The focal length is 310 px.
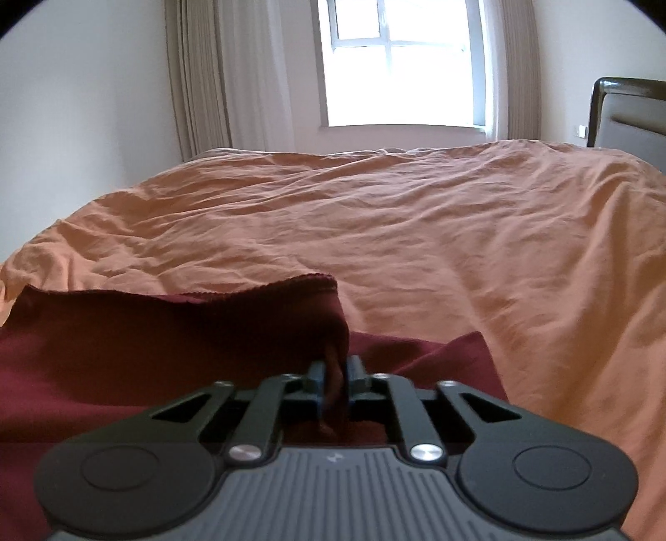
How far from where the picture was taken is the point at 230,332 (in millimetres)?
156

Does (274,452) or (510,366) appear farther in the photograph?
(510,366)

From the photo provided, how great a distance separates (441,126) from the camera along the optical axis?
2281mm

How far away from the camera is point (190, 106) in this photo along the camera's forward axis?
7.520ft

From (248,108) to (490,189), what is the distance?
254.8 cm

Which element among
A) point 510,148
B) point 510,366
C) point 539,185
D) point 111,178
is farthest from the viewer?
point 111,178

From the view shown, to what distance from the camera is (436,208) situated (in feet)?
1.29

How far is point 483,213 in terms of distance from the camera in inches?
14.58

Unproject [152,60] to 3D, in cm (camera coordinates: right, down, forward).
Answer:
(-164.1, -200.5, 180.5)

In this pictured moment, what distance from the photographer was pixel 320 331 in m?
0.14

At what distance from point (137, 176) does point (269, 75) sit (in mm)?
1375

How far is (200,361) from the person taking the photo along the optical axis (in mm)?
154

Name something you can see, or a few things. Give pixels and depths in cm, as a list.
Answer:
- maroon cloth (187, 333): 15.8 cm

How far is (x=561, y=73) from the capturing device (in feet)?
4.53

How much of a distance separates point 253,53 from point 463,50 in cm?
196.3

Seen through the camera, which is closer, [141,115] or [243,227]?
[243,227]

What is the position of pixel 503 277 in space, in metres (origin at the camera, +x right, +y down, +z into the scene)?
(0.147, -0.008, 0.246)

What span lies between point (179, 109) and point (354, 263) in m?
3.00
